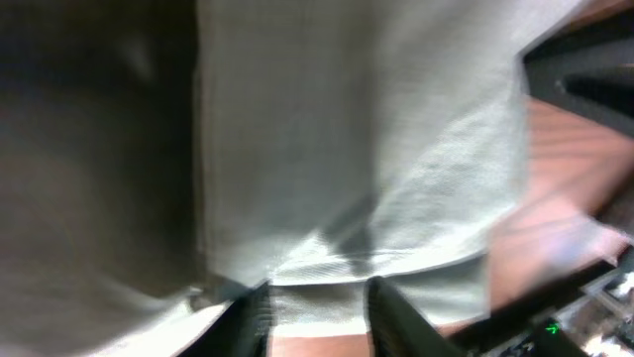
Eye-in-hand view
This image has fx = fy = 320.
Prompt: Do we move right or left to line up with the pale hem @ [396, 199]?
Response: Right.

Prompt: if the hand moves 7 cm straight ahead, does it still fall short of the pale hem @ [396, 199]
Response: No.

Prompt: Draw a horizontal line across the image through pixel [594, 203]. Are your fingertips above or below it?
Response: Below.

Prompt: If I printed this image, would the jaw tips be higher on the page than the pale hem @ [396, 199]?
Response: No.

